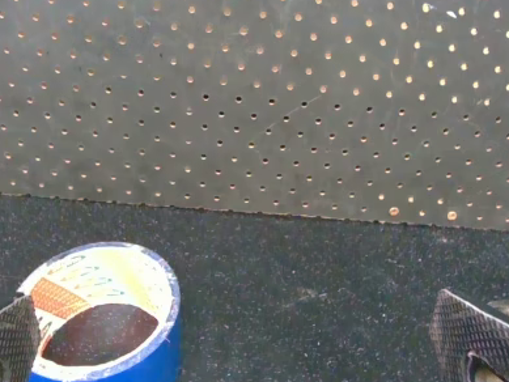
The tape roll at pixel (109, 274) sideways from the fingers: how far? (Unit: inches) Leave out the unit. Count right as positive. -3.3
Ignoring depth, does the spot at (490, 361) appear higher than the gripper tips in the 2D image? no
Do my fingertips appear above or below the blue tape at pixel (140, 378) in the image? above
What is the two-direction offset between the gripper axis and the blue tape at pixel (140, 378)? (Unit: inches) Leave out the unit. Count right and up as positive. [-1.8, -4.3]
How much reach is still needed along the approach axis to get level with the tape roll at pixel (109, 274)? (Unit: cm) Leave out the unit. 13.2
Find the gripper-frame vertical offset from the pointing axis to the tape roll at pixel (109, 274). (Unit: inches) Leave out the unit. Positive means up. -4.5
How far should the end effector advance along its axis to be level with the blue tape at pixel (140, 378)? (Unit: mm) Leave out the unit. 56
